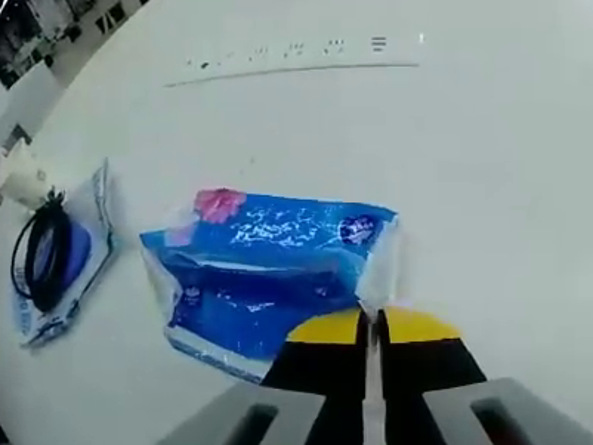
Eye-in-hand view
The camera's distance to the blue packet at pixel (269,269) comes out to 12.8 cm.
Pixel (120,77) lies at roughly 40.9 cm from the camera.
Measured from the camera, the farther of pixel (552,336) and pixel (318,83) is pixel (318,83).
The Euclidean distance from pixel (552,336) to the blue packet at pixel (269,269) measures 13.8 cm.
